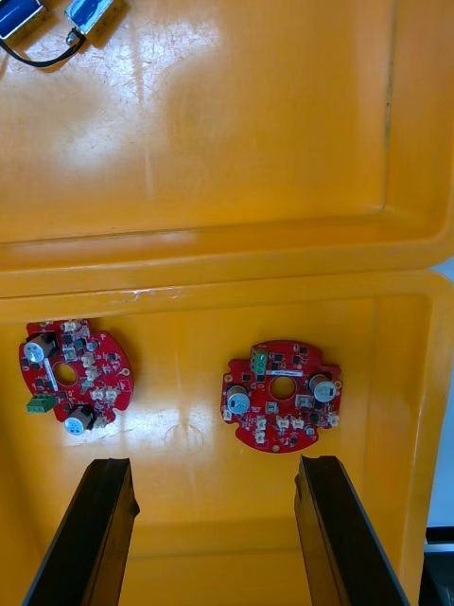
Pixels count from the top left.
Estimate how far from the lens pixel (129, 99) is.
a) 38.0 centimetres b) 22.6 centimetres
b) 22.6 centimetres
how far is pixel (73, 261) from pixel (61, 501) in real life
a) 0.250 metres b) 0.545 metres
a) 0.250 metres
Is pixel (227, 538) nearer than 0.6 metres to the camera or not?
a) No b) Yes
b) Yes
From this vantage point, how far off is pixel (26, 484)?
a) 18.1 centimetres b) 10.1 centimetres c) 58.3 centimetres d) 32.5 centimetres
d) 32.5 centimetres
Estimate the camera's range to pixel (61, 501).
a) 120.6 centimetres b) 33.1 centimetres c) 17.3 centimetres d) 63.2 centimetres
b) 33.1 centimetres
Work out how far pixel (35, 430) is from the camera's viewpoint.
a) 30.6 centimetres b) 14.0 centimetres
a) 30.6 centimetres
